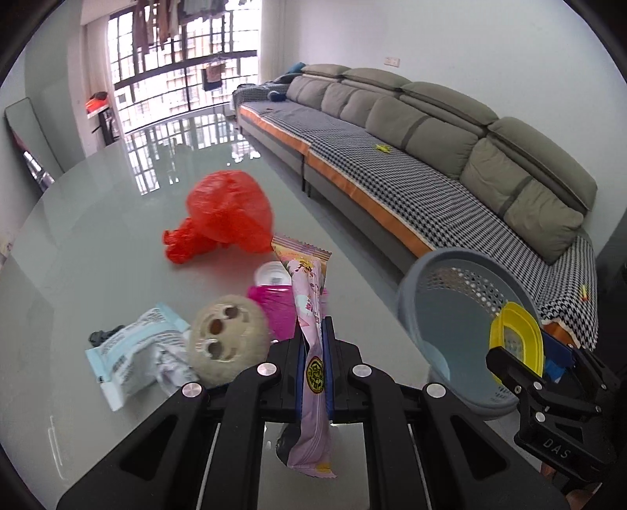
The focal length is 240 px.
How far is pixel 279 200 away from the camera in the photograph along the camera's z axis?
356 millimetres

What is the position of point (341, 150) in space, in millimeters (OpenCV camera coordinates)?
(144, -597, 1181)

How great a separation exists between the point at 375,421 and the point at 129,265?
0.334 m

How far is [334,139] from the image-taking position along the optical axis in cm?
129.5

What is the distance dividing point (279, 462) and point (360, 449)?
0.213 ft

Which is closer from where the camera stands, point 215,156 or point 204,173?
point 204,173

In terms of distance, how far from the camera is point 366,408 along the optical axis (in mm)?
63

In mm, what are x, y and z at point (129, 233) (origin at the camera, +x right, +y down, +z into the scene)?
(-290, -47, 295)

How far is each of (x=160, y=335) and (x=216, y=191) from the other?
139 millimetres

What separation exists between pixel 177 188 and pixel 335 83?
2162 mm

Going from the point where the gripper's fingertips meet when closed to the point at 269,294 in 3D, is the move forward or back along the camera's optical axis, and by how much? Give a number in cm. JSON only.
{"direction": "forward", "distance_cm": 7.4}

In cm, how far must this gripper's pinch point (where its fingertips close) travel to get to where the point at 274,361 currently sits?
4.8

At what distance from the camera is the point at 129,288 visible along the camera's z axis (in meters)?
0.230

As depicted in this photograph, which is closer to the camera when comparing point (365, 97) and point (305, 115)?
point (365, 97)

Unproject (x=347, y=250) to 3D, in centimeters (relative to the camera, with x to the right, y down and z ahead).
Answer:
(18.8, -6.9, 133.7)

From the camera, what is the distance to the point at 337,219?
1523 mm

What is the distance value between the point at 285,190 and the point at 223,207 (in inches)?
7.70

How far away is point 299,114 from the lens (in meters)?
1.773

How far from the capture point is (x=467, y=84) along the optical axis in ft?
3.480

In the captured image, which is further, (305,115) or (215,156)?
(305,115)

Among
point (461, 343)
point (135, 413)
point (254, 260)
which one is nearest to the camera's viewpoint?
point (135, 413)

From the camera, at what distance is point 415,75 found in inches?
54.66

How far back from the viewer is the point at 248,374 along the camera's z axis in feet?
0.238

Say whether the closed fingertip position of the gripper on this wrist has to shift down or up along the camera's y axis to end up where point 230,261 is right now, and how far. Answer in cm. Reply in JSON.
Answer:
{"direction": "up", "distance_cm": 3.6}

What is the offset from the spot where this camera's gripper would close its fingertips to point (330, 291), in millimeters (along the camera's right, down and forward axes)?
(18, -5, 120)

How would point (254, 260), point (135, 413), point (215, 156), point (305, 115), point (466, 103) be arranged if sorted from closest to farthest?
point (135, 413) → point (254, 260) → point (215, 156) → point (466, 103) → point (305, 115)

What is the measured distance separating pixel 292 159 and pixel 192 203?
1546 mm
